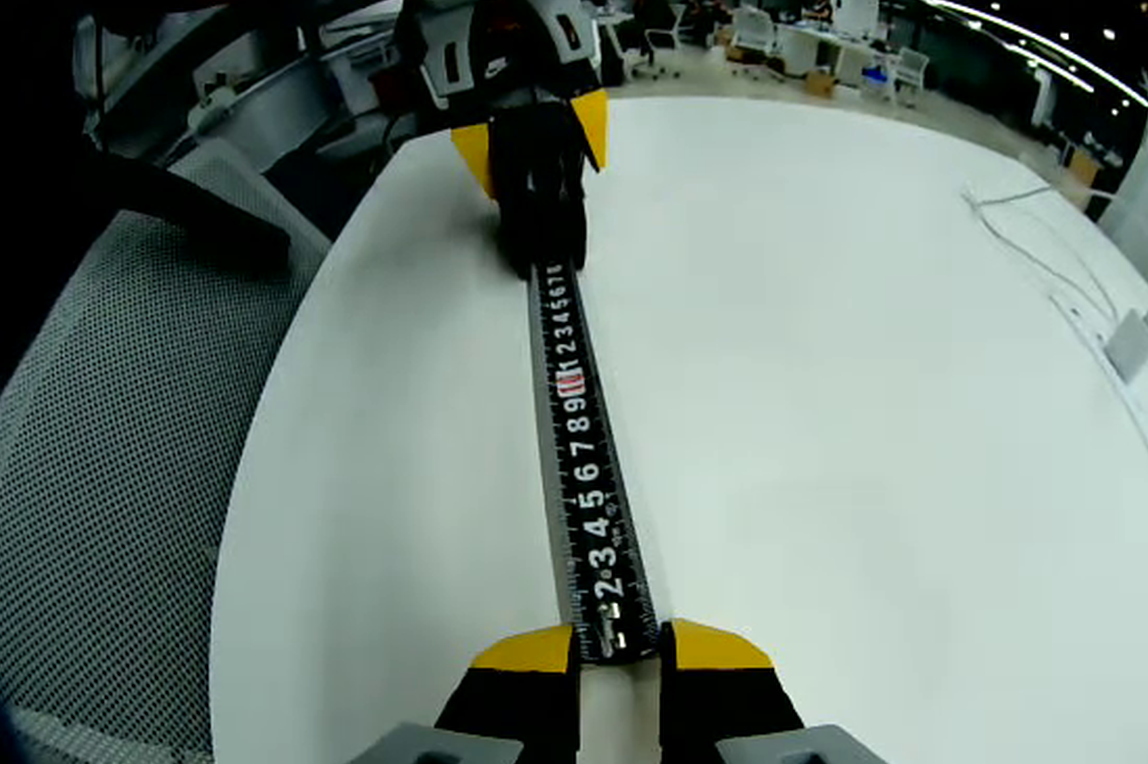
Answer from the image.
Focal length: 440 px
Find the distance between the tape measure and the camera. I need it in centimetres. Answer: 13.5 centimeters
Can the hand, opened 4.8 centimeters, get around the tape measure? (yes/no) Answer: yes
